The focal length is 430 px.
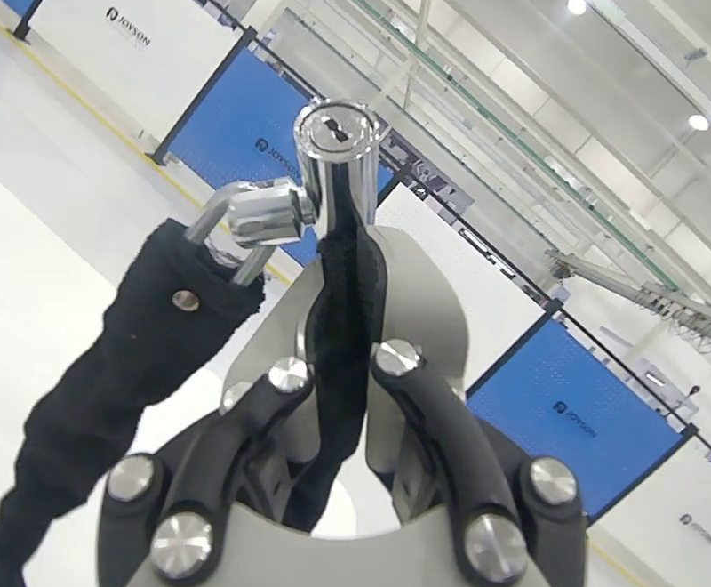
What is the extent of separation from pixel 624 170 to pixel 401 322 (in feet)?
18.567

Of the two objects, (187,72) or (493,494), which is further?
(187,72)

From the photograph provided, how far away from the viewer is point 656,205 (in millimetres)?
4745

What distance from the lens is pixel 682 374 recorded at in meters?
4.805

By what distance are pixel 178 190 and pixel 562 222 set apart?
13.438 ft

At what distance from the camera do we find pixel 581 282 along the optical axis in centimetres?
484.1

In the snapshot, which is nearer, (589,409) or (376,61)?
(589,409)

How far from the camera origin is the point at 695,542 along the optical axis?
130.90 inches

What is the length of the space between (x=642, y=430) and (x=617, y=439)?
189 millimetres

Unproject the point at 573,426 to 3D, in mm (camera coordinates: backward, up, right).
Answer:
(-3240, -971, 1632)

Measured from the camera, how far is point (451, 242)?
3146mm

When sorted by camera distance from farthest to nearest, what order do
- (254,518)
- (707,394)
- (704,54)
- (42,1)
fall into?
(707,394)
(704,54)
(42,1)
(254,518)

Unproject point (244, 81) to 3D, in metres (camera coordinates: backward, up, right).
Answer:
(-2.931, 1.568, -0.783)

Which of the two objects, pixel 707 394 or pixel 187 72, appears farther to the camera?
pixel 707 394

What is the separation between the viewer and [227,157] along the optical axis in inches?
119.22

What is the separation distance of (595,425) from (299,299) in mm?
3727

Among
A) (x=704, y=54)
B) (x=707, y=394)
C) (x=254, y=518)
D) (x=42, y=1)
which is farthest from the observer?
(x=707, y=394)

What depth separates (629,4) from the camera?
3.598m

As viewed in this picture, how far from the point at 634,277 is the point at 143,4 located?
5590 millimetres

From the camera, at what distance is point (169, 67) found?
2856 millimetres

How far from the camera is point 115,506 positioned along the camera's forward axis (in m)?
0.068

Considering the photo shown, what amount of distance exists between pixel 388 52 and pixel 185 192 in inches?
110.59

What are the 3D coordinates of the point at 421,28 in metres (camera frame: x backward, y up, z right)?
(-4.255, 2.828, 0.752)
